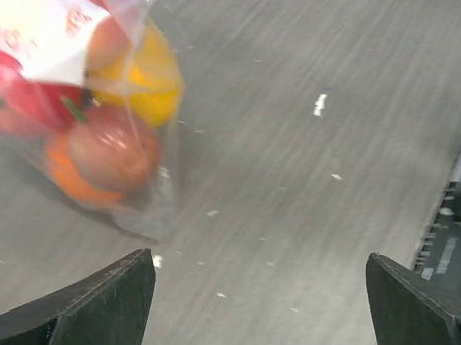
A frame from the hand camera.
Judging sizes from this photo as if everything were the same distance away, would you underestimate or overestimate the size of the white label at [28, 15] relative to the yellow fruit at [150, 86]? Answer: overestimate
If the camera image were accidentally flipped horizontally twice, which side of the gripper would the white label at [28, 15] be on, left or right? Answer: left
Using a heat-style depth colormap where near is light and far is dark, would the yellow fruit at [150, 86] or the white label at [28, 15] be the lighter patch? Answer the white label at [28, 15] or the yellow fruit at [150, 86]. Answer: the white label
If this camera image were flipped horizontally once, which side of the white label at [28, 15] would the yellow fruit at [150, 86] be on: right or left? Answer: left
